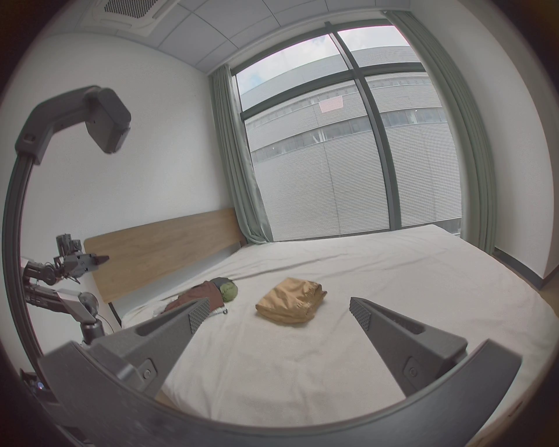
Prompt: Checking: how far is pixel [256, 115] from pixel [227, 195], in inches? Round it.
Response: 41 in

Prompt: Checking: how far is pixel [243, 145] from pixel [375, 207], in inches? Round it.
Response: 61 in

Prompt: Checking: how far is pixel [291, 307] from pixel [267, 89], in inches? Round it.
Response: 86 in

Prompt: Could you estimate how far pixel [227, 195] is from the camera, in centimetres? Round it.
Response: 168 cm

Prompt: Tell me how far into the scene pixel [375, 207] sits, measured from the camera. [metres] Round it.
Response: 1.31 m

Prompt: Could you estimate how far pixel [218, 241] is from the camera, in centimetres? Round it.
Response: 142 cm

